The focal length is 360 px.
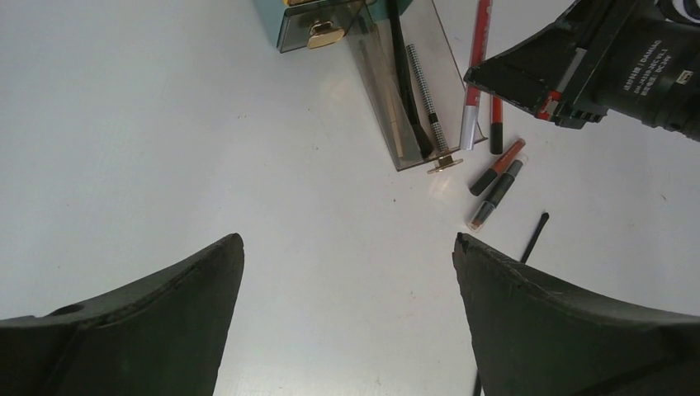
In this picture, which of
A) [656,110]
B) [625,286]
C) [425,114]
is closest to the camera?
[656,110]

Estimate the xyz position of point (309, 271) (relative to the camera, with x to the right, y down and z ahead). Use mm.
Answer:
(-42, 72, 357)

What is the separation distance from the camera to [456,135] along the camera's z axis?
0.43 metres

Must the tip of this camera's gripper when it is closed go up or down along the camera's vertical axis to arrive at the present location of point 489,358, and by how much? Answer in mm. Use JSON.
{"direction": "down", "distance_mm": 32}

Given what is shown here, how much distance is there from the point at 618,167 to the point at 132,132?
0.62m

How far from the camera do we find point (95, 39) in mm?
319

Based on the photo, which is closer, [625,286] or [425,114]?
[425,114]

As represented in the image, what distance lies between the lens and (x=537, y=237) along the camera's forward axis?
0.45 m

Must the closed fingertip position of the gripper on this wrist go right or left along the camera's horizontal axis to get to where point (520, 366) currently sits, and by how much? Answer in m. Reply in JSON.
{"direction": "right", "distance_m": 0.045}

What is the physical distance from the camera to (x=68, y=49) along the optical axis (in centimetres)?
31.2

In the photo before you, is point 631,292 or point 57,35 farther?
point 631,292

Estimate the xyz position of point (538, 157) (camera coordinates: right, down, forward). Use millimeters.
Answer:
(248, -55, 468)

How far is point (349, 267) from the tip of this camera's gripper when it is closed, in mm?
228

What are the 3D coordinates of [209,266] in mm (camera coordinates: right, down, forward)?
(-45, 21, 112)

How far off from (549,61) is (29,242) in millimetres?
428

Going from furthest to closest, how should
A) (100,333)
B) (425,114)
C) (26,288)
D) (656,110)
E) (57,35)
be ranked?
(425,114) → (57,35) → (26,288) → (656,110) → (100,333)

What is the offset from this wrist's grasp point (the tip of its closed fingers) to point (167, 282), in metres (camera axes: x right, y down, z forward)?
(-0.047, 0.004, -0.057)

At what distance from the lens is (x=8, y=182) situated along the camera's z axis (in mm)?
288

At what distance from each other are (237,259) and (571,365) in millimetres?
114

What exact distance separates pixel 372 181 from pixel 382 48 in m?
0.16

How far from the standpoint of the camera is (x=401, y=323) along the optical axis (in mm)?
382

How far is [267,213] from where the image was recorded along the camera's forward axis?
0.35 m

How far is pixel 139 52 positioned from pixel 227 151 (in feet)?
0.40

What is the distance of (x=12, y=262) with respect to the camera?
11.12 inches

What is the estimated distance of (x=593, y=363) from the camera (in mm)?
63

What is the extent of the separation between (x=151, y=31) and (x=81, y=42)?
5.9 cm

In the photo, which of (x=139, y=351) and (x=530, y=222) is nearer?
(x=139, y=351)
